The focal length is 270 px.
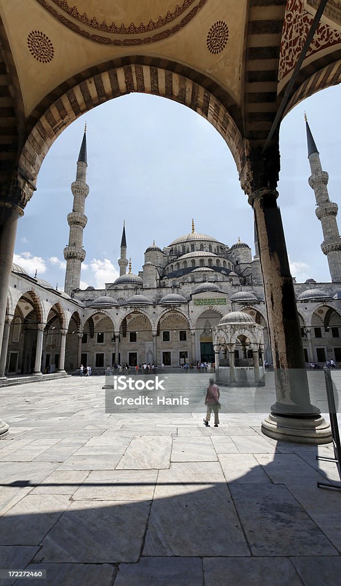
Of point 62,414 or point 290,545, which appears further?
point 62,414

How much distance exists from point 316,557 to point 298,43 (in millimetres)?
6794

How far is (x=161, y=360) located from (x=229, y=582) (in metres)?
25.6

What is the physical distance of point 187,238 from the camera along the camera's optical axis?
3997cm

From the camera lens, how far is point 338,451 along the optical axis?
7.77 feet

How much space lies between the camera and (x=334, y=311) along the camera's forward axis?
2595 centimetres

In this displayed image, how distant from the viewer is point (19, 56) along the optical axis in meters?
4.85

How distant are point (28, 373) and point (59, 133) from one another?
65.4 feet

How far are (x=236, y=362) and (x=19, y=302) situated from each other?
1646cm

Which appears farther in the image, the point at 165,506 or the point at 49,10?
the point at 49,10

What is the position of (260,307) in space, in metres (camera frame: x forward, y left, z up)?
(24.59, -8.13, -1.27)

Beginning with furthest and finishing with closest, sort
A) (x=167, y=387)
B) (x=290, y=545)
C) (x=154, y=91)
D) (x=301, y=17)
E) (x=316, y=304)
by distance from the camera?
1. (x=316, y=304)
2. (x=167, y=387)
3. (x=154, y=91)
4. (x=301, y=17)
5. (x=290, y=545)

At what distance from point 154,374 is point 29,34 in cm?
1931

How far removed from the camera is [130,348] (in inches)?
1081

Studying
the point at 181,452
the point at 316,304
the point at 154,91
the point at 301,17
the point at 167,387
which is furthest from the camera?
the point at 316,304

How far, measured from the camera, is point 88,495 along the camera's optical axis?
2.30m

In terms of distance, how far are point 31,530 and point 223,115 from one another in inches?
262

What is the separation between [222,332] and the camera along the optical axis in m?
13.9

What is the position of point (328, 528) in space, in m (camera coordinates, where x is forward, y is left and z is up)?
(1.83, -1.06, -1.58)

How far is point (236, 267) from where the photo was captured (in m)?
35.2

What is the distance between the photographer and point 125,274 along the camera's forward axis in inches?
1531

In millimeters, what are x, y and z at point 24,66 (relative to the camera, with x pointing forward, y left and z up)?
(4957, 2660, 4117)

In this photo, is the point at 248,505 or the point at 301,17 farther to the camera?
the point at 301,17
